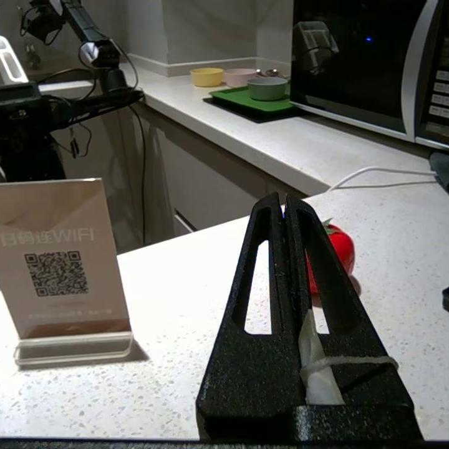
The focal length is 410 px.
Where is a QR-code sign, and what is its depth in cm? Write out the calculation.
Location: (54, 267)
Opposite edges: (30, 275), (83, 271)
Span in the image = √((83 - 30)² + (275 - 271)²) = 53 px
Actual span ≈ 4.2 cm
Distance = focal length · actual span / span in the image = 410 · 4.2 / 53 = 32.5 cm
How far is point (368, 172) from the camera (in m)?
0.686
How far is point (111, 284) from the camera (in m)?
0.335
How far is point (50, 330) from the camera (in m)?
0.351
